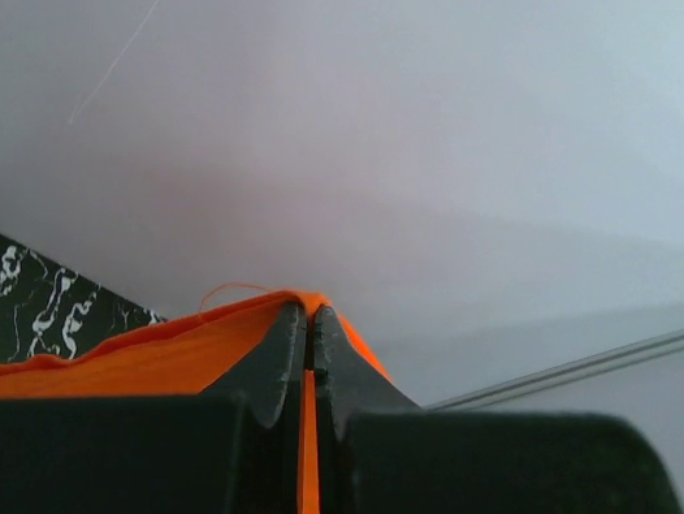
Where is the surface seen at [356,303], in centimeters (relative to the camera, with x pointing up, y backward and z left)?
(-7.6, -83.3, -2.4)

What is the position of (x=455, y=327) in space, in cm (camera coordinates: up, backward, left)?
(-12.4, -91.4, -20.1)

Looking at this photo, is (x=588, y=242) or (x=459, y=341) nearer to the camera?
(x=588, y=242)

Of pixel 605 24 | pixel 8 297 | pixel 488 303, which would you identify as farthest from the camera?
pixel 488 303

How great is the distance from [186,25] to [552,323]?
2.533ft

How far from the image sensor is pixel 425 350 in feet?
3.216

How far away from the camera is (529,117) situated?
1.799 ft

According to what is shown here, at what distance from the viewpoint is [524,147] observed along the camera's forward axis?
582 mm

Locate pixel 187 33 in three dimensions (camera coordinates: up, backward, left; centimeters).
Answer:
(20.3, -44.7, 14.0)

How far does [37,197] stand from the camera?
23.52 inches

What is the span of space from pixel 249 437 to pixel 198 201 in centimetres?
61.1

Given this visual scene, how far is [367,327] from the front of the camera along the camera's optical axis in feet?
2.938

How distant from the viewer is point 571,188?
64.1 cm

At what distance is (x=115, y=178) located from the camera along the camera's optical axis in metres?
0.582

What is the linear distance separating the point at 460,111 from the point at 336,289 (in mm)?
356

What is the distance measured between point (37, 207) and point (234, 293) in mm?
302

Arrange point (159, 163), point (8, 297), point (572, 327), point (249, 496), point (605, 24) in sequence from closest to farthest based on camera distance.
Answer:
1. point (249, 496)
2. point (605, 24)
3. point (159, 163)
4. point (8, 297)
5. point (572, 327)

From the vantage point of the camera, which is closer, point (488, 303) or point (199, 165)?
point (199, 165)

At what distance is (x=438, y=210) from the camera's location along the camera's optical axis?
660 mm

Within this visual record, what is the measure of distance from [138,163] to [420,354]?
647 mm

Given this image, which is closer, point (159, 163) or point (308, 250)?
point (159, 163)

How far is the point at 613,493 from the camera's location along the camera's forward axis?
31mm

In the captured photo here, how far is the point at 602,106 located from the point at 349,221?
0.317 metres
